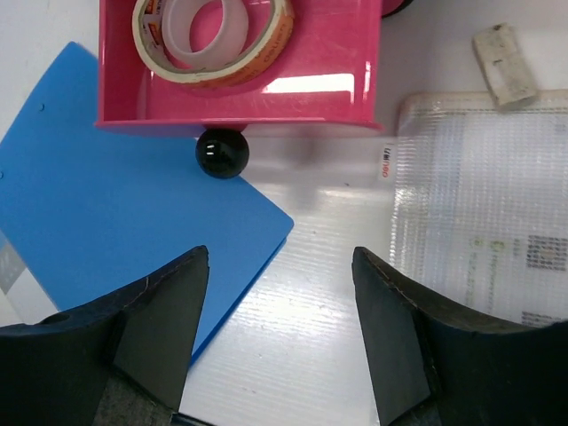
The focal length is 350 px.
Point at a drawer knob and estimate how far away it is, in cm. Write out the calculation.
Position in the image: (221, 153)
Edge pixels: (196, 153), (248, 153)
Size in pixels = 248 - 196 = 52 px
Physical size ≈ 2.9 cm
Depth = focal length × physical size / size in pixels = 350 × 2.9 / 52 = 19.5 cm
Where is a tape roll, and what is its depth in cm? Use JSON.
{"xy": [211, 36], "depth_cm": 21.7}
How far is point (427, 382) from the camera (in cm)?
6.7
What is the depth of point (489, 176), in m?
0.21
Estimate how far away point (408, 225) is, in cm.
23.0
